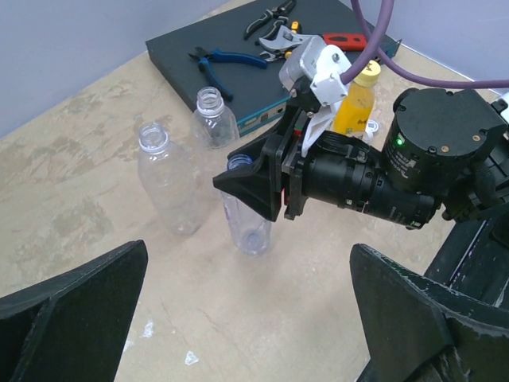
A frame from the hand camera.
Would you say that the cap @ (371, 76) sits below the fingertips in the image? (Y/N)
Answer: N
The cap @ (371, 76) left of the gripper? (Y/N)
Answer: N
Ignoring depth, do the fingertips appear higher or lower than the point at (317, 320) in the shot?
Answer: higher
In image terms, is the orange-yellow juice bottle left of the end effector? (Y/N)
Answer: N
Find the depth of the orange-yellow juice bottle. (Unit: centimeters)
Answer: about 46.4 cm
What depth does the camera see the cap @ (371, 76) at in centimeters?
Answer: about 41.1 cm
